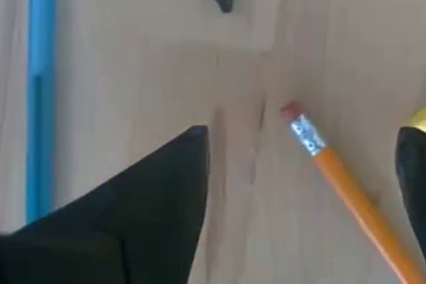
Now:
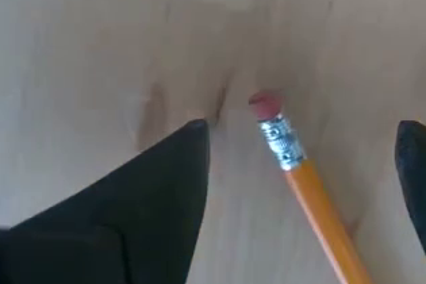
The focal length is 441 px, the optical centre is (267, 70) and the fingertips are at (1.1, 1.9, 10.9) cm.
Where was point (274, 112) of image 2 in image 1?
[297, 115]
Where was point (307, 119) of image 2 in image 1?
[324, 118]
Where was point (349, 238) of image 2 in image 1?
[374, 208]
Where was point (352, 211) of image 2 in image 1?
[373, 186]
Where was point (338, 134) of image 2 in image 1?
[351, 127]
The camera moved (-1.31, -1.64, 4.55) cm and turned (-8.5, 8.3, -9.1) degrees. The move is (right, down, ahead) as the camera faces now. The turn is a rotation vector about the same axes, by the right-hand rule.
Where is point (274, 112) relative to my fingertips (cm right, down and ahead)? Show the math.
Same point in image 1: (297, 115)
Lens distortion: small
Corrected for the turn = (297, 115) rotated by (8.5, -8.3, 9.1) degrees = (231, 49)
Shift in y = 49 - 112 = -63 px
Pixels from centre = 49 - 70 = -21 px
Depth = (focal length × move down - pixels from centre × move ahead) / shift = (441 × (-1.64) - (-21) × 4.55) / (-63) = (-723.24 - (-95.55)) / (-63) = -627.69 / (-63) = 10.0 cm
Right of the camera = (x - centre x) × depth / focal length = (274 - 267) × 10.0 / 441 = 0.2 cm
Down from the camera = (y - centre y) × depth / focal length = (112 - 70) × 10.0 / 441 = 1.0 cm
From the fingertips = (right, down, depth) - fingertips = (0.2, 1.0, 10.0) - (1.1, 1.9, 10.9) = (-0.9, -0.9, -0.9) cm
Would closing now pinch that exact spot? maybe
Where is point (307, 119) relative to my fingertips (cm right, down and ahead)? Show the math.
Same point in image 1: (324, 118)
Lens distortion: small
Corrected for the turn = (324, 118) rotated by (8.5, -8.3, 9.1) degrees = (257, 56)
Shift in y = 56 - 119 = -63 px
Pixels from centre = 56 - 70 = -14 px
Depth = (focal length × move down - pixels from centre × move ahead) / shift = (441 × (-1.64) - (-14) × 4.55) / (-63) = (-723.24 - (-63.7)) / (-63) = -659.54 / (-63) = 10.5 cm
Right of the camera = (x - centre x) × depth / focal length = (307 - 267) × 10.5 / 441 = 1.0 cm
Down from the camera = (y - centre y) × depth / focal length = (119 - 70) × 10.5 / 441 = 1.2 cm
From the fingertips = (right, down, depth) - fingertips = (1.0, 1.2, 10.5) - (1.1, 1.9, 10.9) = (-0.1, -0.7, -0.4) cm
Would closing now pinch that exact spot? yes
